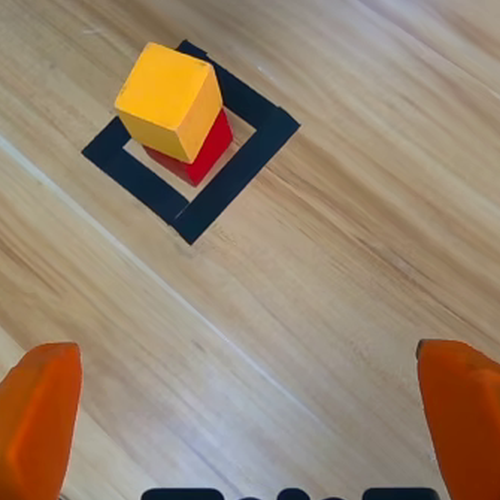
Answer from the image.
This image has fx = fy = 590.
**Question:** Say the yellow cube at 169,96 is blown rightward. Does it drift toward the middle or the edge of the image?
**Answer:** The middle.

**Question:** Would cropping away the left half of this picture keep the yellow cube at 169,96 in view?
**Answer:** No.

